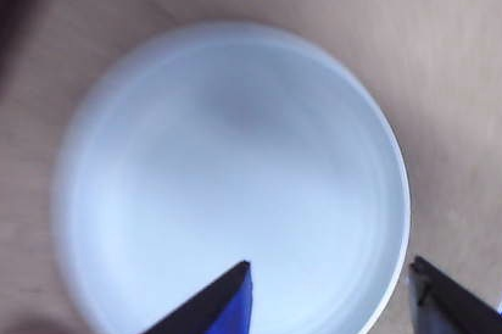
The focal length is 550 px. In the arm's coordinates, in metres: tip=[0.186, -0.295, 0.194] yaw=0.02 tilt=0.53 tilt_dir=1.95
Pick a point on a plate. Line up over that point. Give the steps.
Plate: pixel (230, 201)
Spot straight below the gripper: (399, 266)
Error right in the picture: about -0.095 m
Error up in the picture: about 0.036 m
Picture right, in the arm's axes = (cos(yaw), sin(yaw)) = (cos(0.02), sin(0.02)) = (1.000, 0.020)
Picture up, in the arm's axes = (-sin(yaw), cos(yaw)) = (-0.020, 1.000)
Move = error right * picture right + error up * picture up = -0.095 * (1.000, 0.020) + 0.036 * (-0.020, 1.000) = (-0.096, 0.034) m
New position = tip + move = (0.186, -0.295) + (-0.096, 0.034) = (0.090, -0.261) m
Distance to move = sqrt((-0.096)^2 + 0.034^2) = 0.102 m
Already lined up (within 0.02 m)? 0.102 >= 0.02, so no
